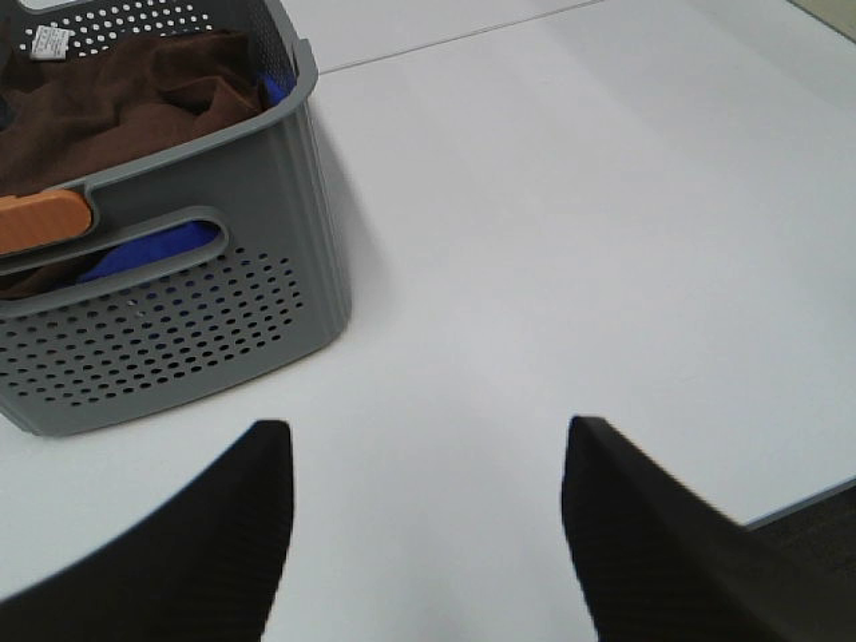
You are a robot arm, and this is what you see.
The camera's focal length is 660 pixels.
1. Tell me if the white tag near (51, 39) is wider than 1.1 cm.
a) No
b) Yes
b) Yes
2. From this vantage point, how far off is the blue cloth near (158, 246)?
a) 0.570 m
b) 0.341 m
b) 0.341 m
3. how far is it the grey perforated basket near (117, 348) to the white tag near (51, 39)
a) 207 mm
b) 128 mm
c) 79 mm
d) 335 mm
d) 335 mm
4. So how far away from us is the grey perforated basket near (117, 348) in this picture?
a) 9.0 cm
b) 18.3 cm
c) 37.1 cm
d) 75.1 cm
c) 37.1 cm
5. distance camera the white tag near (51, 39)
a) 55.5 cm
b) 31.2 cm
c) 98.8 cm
a) 55.5 cm
